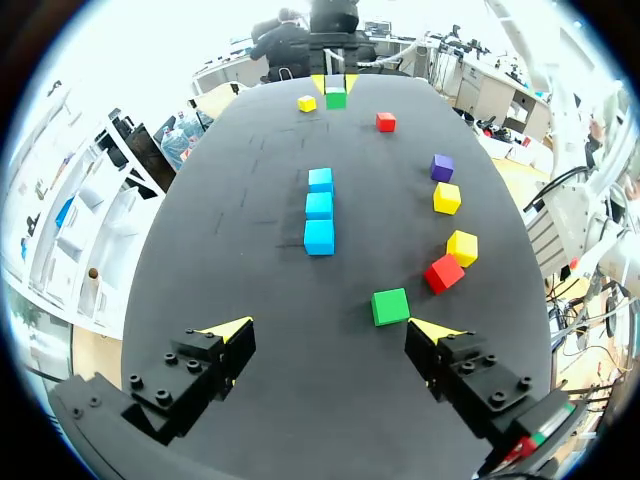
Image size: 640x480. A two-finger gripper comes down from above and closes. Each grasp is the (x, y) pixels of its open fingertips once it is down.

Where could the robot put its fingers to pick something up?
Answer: [[371, 125], [397, 125]]

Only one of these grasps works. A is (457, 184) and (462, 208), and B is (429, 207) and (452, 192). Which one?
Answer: B

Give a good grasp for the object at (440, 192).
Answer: [[423, 194], [463, 204]]

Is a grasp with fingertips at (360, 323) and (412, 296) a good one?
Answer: Yes

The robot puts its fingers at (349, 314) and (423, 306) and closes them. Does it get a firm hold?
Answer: Yes

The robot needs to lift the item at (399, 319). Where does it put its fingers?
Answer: [[362, 314], [411, 304]]

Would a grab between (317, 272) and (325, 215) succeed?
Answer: Yes

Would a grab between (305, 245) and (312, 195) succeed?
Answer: No

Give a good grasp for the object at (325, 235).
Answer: [[299, 242], [343, 241]]

